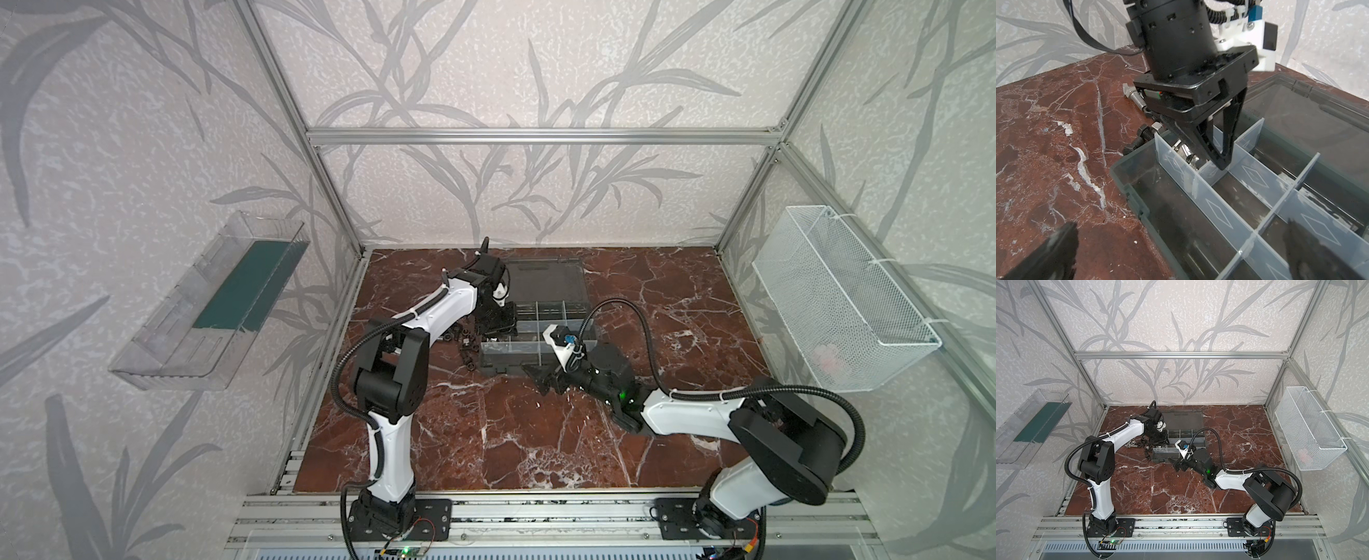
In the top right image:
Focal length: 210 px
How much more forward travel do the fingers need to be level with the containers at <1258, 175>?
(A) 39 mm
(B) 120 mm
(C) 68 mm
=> (B)
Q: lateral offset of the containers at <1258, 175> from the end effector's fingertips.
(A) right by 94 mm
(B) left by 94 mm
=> (A)
